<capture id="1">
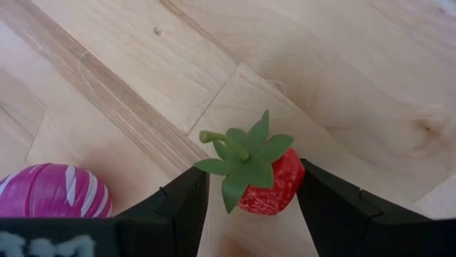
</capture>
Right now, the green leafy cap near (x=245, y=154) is 0.03 m from the gripper tips.
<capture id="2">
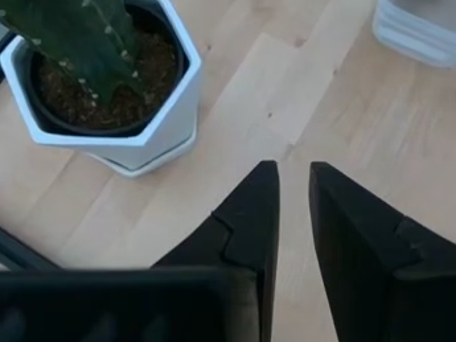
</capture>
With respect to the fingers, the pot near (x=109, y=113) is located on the left.
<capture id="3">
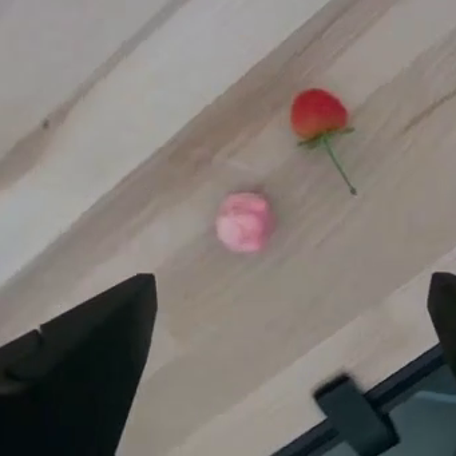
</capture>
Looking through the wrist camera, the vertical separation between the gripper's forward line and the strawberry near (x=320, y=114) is 0.03 m up.
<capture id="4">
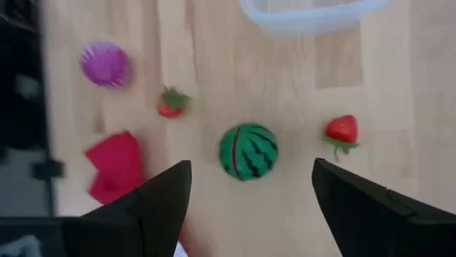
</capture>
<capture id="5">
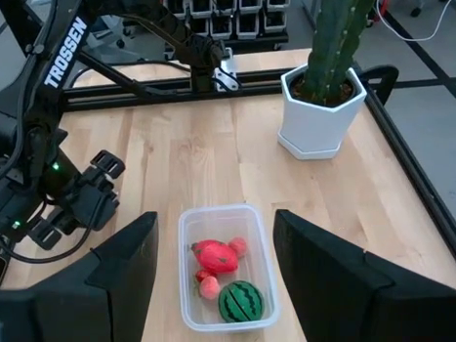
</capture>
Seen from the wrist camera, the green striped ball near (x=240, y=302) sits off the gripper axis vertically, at 0.25 m down.
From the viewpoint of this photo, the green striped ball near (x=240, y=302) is 0.41 m away.
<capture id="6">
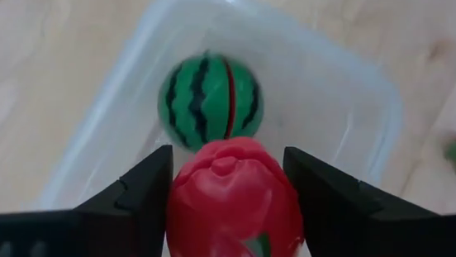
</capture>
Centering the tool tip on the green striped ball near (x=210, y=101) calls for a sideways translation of 0.01 m left.
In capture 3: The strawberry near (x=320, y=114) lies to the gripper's right.
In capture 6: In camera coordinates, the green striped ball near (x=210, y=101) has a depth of 0.13 m.
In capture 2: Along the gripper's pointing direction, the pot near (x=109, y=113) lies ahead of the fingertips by 0.19 m.
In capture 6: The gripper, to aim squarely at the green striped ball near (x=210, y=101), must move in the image up.
